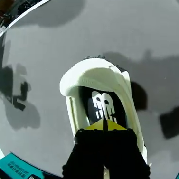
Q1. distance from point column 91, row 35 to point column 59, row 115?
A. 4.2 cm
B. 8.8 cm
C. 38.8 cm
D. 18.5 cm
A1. D. 18.5 cm

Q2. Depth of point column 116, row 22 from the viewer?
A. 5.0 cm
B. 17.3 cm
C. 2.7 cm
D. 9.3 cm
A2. B. 17.3 cm

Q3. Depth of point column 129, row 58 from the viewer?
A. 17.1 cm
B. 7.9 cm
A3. A. 17.1 cm

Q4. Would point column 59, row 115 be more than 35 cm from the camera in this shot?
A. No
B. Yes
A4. A. No

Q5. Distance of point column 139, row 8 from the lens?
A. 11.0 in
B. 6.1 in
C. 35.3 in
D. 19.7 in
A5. B. 6.1 in

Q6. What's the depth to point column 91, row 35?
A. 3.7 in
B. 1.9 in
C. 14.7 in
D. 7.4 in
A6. D. 7.4 in

